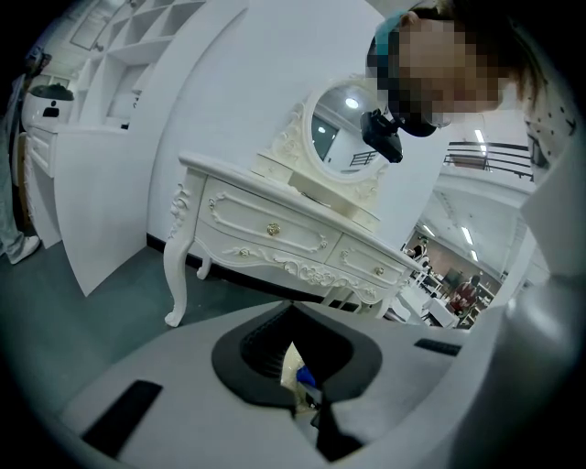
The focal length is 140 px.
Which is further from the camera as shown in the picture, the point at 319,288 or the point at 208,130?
the point at 319,288

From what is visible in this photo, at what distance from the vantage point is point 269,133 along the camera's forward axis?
59.9 cm

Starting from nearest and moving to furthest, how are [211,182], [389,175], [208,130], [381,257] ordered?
[211,182] → [381,257] → [208,130] → [389,175]

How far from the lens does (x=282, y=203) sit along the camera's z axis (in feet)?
1.044

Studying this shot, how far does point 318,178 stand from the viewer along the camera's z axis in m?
0.680

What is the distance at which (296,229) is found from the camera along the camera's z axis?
0.365 m

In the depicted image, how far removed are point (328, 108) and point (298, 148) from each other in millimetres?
296

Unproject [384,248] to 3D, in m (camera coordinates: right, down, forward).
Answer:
(0.303, 0.045, 0.404)

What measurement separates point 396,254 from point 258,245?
0.461 m

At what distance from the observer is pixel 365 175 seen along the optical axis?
69.5cm

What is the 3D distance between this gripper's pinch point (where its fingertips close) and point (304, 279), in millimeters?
347

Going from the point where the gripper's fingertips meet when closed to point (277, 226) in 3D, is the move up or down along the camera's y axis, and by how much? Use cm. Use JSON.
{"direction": "up", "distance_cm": 7.4}

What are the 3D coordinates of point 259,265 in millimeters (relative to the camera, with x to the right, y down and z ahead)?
(-94, 89, 393)

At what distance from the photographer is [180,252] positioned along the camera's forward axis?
346mm

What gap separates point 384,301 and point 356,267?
1.048ft

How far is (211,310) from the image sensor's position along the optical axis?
26.67 inches

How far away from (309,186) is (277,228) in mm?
364

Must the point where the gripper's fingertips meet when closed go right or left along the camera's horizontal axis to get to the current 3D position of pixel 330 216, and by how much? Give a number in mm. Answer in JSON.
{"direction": "right", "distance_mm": 94}

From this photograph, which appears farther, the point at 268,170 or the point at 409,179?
the point at 409,179

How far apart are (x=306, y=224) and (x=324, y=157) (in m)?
0.516

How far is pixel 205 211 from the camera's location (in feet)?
1.025

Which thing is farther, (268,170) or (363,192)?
(363,192)

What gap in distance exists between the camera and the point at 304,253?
1.330ft

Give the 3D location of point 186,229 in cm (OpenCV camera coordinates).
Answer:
(-29.7, -1.6, 33.5)

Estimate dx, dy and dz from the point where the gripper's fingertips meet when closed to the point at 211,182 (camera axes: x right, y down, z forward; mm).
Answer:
(-200, -178, 180)

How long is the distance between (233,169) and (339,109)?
72.5 cm

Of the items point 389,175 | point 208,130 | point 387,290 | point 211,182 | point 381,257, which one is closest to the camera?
point 211,182
